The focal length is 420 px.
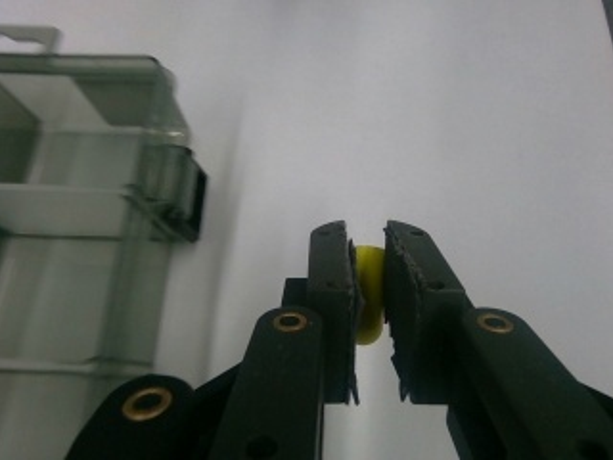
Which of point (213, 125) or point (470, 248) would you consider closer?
point (470, 248)

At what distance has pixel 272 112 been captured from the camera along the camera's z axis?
0.183 meters

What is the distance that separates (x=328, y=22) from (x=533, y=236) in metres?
0.136

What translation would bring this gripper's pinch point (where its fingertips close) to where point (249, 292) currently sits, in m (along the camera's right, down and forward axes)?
(-0.037, 0.016, 0.043)

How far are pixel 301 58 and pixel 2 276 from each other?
151 millimetres

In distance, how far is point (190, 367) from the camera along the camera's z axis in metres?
0.148

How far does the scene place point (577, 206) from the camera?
0.534 feet

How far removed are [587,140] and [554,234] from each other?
49mm

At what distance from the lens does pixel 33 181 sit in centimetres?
17.3

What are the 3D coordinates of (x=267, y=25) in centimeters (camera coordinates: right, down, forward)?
(-1.9, -9.8, 20.0)

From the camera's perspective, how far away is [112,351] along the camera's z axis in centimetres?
11.2

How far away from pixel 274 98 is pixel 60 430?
0.148 meters

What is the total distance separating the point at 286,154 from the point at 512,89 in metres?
0.107

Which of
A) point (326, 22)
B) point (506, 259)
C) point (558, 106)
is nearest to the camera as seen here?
point (506, 259)

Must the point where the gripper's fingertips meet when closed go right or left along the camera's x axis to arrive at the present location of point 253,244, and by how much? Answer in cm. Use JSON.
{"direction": "left", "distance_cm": 3.6}

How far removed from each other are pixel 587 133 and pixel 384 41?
100 millimetres

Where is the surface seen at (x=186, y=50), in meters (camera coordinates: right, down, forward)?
(-0.056, -0.084, 0.197)

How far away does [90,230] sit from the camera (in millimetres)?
157

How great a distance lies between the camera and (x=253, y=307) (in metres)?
0.154

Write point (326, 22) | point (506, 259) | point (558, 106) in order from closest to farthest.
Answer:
point (506, 259) < point (558, 106) < point (326, 22)

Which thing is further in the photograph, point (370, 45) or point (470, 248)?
point (370, 45)

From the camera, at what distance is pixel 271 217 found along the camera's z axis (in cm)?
16.6

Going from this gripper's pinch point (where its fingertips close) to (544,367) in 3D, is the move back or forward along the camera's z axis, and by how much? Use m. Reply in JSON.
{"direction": "back", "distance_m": 0.055}

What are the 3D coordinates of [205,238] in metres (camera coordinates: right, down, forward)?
(-0.039, 0.003, 0.164)

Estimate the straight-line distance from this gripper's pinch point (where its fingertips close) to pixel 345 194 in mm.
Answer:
60

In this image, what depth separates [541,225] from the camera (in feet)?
0.527
